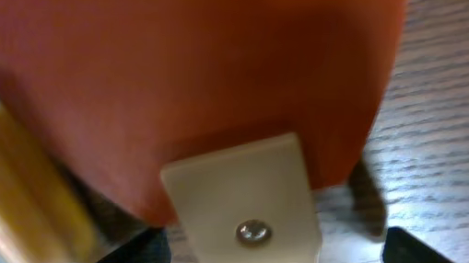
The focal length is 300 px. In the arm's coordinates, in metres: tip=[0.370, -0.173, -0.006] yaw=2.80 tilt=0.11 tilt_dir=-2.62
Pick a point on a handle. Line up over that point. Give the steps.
Handle: pixel (251, 216)
Spot straight below the gripper: (274, 241)
Error right in the picture ≈ -0.006 m
Error up in the picture ≈ 0.021 m
Picture right, in the arm's axes = (cos(yaw), sin(yaw)) = (cos(2.80), sin(2.80)) = (-0.942, 0.335)
Picture up, in the arm's axes = (-sin(yaw), cos(yaw)) = (-0.335, -0.942)
Move = error right * picture right + error up * picture up = -0.006 * (-0.942, 0.335) + 0.021 * (-0.335, -0.942) = (-0.001, -0.022) m
Goal = tip + move = (0.370, -0.173) + (-0.001, -0.022) = (0.369, -0.195) m
Length of the move = sqrt((-0.001)^2 + (-0.022)^2) = 0.022 m
Lined up before the move (within 0.02 m)? 0.022 >= 0.02, so no
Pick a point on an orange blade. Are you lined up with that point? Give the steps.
Orange blade: pixel (195, 70)
Spot straight below the gripper: (274, 241)
Error right in the picture ≈ -0.018 m
Error up in the picture ≈ 0.055 m
Picture right, in the arm's axes = (cos(yaw), sin(yaw)) = (cos(2.80), sin(2.80)) = (-0.942, 0.335)
Picture up, in the arm's axes = (-sin(yaw), cos(yaw)) = (-0.335, -0.942)
Move = error right * picture right + error up * picture up = -0.018 * (-0.942, 0.335) + 0.055 * (-0.335, -0.942) = (-0.001, -0.058) m
Goal = tip + move = (0.370, -0.173) + (-0.001, -0.058) = (0.369, -0.231) m
Length of the move = sqrt((-0.001)^2 + (-0.058)^2) = 0.058 m
Lined up (within 0.02 m)? 0.058 >= 0.02, so no
